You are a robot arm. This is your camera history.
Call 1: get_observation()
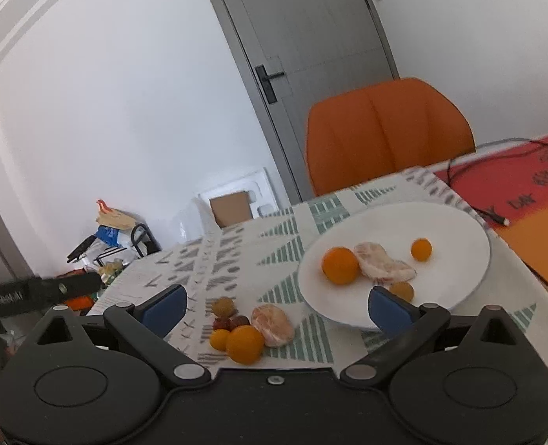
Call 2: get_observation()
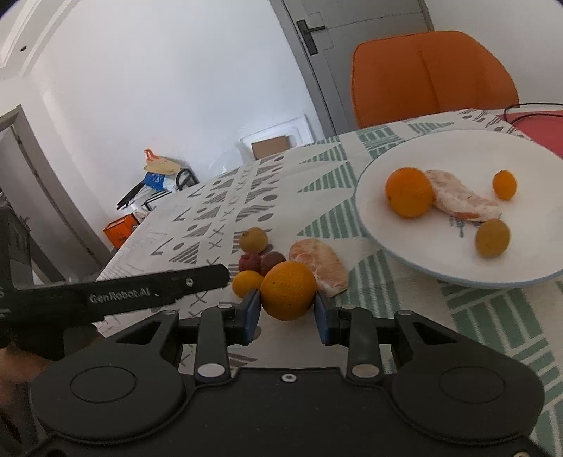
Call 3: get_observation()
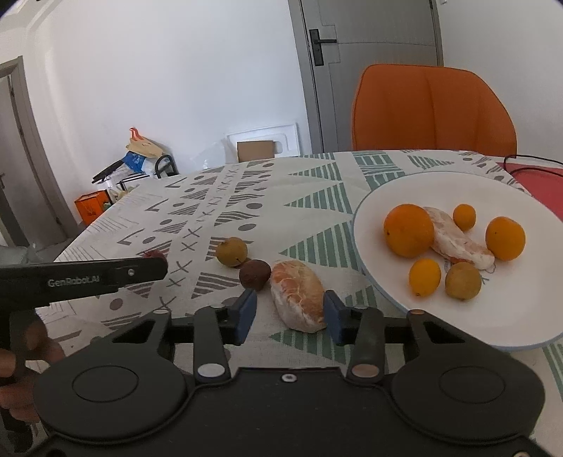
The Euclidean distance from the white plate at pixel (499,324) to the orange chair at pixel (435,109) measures 0.64 meters.
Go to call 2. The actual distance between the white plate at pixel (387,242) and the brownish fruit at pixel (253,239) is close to 0.13 meters.
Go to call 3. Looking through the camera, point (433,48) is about 1.11 meters away.
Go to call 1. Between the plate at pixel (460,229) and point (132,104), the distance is 1.88 meters.
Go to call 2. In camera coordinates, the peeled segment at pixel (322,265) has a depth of 0.19 meters.
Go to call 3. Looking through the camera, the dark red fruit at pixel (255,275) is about 0.19 meters away.
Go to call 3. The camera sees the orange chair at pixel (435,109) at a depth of 0.57 meters.
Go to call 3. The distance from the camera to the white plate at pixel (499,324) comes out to 0.13 meters.
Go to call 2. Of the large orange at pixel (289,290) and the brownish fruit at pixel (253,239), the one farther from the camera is the brownish fruit.
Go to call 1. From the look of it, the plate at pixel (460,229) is 0.27 meters from the camera.
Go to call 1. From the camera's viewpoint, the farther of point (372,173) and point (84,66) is point (84,66).
